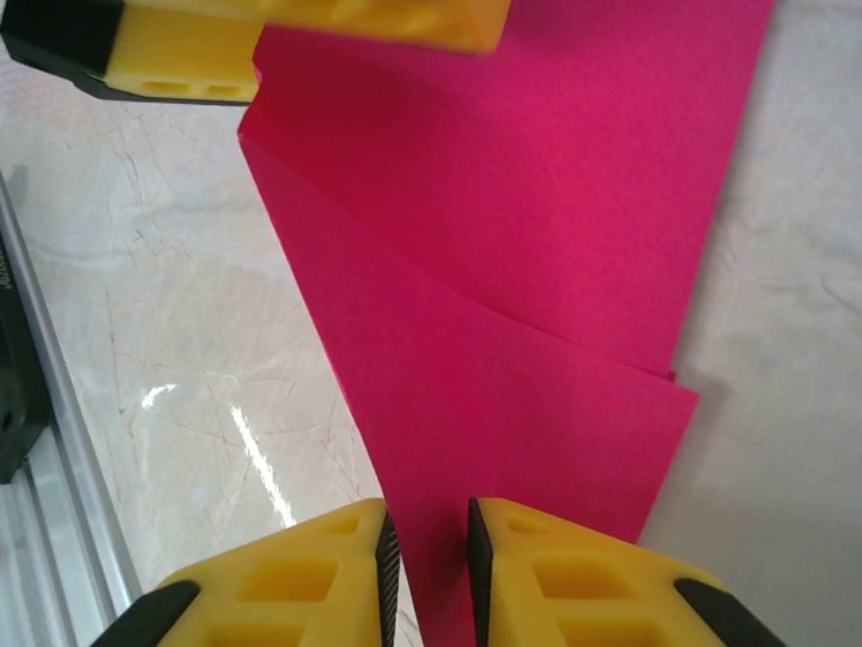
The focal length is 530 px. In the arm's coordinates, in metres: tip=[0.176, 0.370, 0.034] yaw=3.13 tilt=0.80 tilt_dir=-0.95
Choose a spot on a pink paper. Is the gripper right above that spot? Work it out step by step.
Pink paper: at (546, 171)
Where the gripper would land: (433, 525)
Error right in the picture ≈ 0.017 m
Error up in the picture ≈ 0.069 m
Picture right, in the arm's axes = (cos(yaw), sin(yaw)) = (cos(3.13), sin(3.13)) = (-1.000, 0.012)
Picture up, in the arm's axes = (-sin(yaw), cos(yaw)) = (-0.012, -1.000)
Move = error right × picture right + error up × picture up = 0.017 × (-1.000, 0.012) + 0.069 × (-0.012, -1.000) = (-0.018, -0.069) m
Target = tip + move = (0.176, 0.370) + (-0.018, -0.069) = (0.158, 0.301) m
Distance to move = √((-0.018)² + (-0.069)²) = 0.071 m
Lined up (within 0.02 m)? 0.071 ≥ 0.02, so no
